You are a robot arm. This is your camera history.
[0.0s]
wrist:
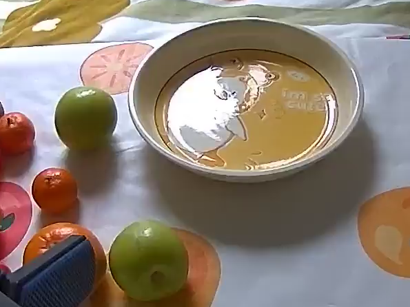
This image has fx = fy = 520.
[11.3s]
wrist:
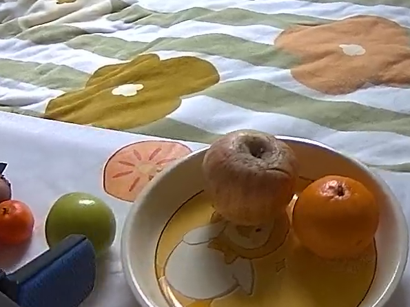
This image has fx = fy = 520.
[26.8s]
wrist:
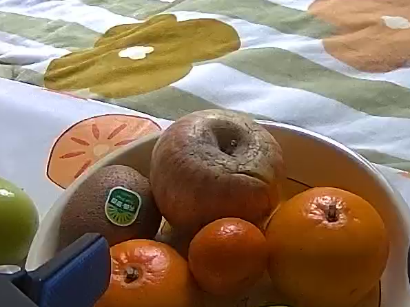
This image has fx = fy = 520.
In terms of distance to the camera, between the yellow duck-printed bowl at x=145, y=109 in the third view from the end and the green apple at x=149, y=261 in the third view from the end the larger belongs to the yellow duck-printed bowl.
